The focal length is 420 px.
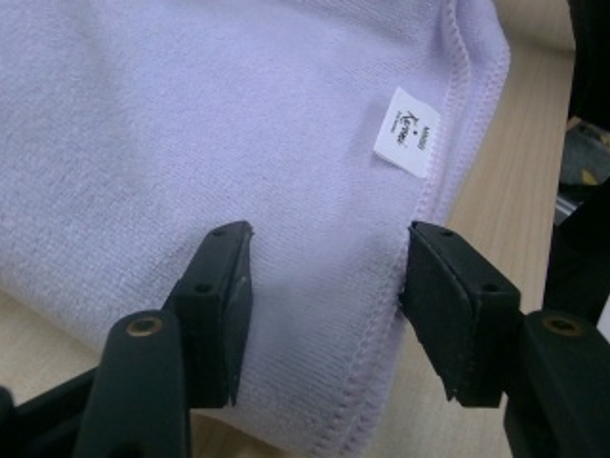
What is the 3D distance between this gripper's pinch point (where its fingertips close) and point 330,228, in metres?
0.020

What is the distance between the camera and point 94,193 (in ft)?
0.358

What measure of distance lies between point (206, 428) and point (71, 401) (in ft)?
0.136

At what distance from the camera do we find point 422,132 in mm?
170

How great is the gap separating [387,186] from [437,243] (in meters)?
0.058

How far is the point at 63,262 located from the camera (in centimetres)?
9.5

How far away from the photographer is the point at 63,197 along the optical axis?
0.104 m

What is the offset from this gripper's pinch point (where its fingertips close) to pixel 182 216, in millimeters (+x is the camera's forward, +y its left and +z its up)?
(4, 41, 11)

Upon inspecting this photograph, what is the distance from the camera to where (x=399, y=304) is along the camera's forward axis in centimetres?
11.3

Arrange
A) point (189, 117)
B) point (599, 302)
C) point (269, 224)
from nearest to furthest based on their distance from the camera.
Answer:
1. point (269, 224)
2. point (189, 117)
3. point (599, 302)

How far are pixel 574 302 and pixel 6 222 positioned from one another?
272mm

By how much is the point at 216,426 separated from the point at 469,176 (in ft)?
0.487

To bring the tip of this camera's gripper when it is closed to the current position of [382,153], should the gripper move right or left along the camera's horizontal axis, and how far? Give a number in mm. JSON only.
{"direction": "right", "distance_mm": 24}

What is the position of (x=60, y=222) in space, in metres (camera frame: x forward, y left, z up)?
(0.099, 0.060, 0.002)

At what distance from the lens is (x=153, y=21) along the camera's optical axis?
6.65 inches

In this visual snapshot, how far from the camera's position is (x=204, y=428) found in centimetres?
9.5

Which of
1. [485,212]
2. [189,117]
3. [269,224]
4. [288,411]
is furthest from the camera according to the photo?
[485,212]

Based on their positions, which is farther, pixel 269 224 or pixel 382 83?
pixel 382 83

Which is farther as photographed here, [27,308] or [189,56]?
[189,56]

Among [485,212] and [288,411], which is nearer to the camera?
[288,411]

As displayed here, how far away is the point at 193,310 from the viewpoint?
7.2cm

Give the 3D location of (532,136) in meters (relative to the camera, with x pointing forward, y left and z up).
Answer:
(0.216, -0.117, 0.047)

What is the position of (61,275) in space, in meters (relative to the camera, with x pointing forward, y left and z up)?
(0.094, 0.057, -0.011)

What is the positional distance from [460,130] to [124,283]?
14.3cm

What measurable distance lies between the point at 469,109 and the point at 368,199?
74 mm

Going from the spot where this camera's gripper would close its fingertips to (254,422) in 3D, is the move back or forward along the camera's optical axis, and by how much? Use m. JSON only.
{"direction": "back", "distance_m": 0.023}

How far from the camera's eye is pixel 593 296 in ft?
0.775
